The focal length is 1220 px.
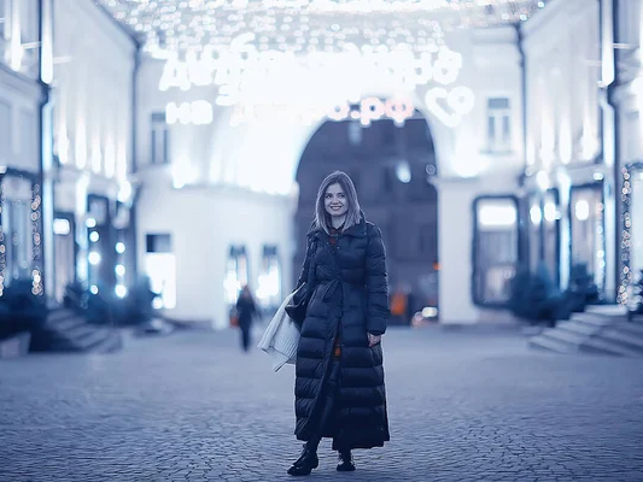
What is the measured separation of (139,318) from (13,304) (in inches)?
380

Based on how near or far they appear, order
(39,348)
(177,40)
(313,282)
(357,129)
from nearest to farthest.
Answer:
(313,282), (39,348), (177,40), (357,129)

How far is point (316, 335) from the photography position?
7848mm

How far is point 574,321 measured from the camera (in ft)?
75.8

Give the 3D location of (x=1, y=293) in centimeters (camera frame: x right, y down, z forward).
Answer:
(-572, 94, 2186)

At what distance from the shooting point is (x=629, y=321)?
68.2 ft

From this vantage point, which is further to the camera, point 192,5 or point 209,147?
point 209,147

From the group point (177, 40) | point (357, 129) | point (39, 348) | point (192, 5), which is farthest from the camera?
point (357, 129)

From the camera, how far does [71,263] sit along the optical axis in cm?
2866

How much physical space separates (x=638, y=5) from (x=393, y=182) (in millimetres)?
40679

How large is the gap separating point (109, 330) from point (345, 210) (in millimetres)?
18459

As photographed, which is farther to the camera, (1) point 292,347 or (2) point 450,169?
(2) point 450,169

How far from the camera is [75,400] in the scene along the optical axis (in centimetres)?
1323

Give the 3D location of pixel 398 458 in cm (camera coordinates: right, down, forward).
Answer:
(55, 154, 866)

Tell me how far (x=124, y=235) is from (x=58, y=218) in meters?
6.98

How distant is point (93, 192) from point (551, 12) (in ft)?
40.0

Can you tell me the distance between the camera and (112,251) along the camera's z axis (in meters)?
32.4

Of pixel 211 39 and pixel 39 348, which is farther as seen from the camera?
pixel 211 39

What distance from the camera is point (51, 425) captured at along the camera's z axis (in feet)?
35.7

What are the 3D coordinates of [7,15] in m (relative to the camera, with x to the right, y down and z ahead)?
(-6.01, -4.33, 23.42)

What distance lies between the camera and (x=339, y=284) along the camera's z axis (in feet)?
26.1

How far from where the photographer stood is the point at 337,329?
7.87m

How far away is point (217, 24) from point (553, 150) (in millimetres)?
9065
